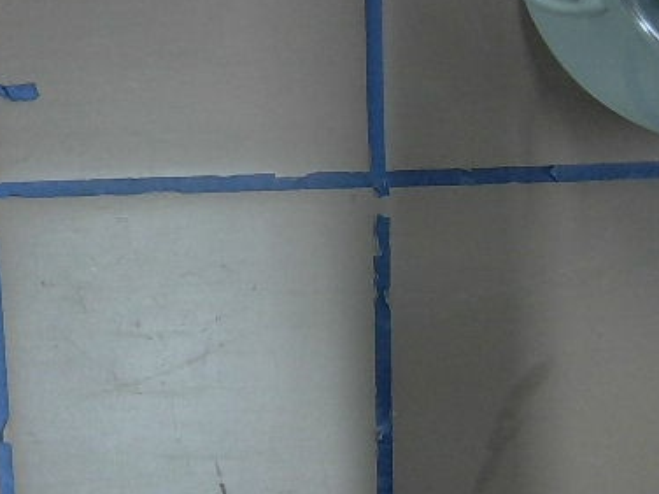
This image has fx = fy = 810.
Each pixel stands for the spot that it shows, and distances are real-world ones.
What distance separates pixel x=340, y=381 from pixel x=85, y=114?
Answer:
approximately 8.9 inches
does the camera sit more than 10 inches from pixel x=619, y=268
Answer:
yep
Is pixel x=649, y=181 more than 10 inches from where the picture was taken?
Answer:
yep
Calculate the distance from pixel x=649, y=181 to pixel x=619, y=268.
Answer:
approximately 2.2 inches
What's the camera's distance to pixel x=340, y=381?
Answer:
approximately 20.0 inches
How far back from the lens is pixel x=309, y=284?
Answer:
approximately 19.7 inches
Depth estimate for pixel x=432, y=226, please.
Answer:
approximately 19.6 inches
